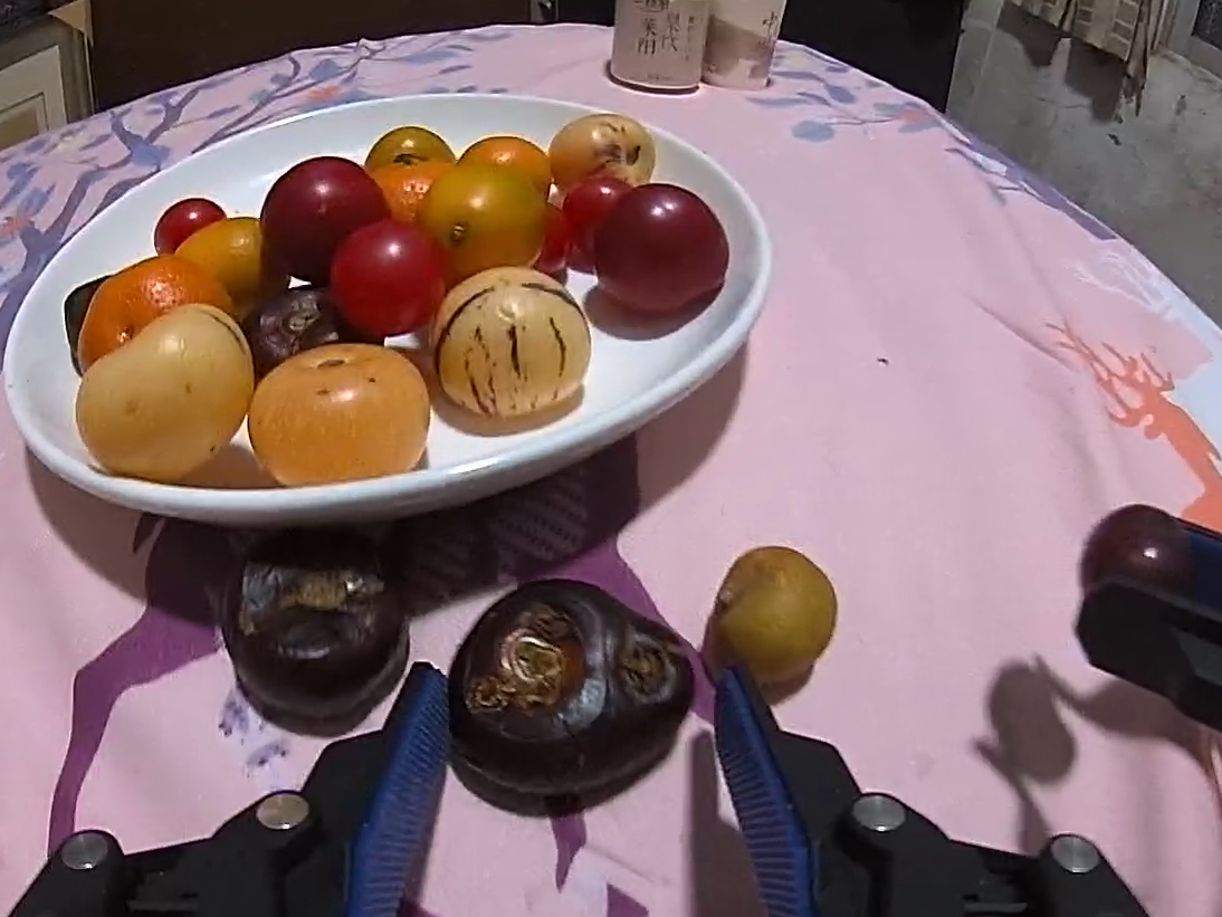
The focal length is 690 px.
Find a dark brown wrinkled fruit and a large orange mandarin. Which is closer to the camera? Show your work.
Dark brown wrinkled fruit: at (573, 691), depth ≈ 11.7 cm
Large orange mandarin: at (163, 283), depth ≈ 15.0 cm
Compare the depths: 11.7 < 15.0
Answer: dark brown wrinkled fruit
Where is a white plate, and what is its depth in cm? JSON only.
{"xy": [505, 459], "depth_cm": 13.1}
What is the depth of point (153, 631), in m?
0.141
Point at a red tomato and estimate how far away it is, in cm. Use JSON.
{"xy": [387, 278], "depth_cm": 15.7}
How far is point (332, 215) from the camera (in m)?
0.167
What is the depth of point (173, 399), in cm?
12.1
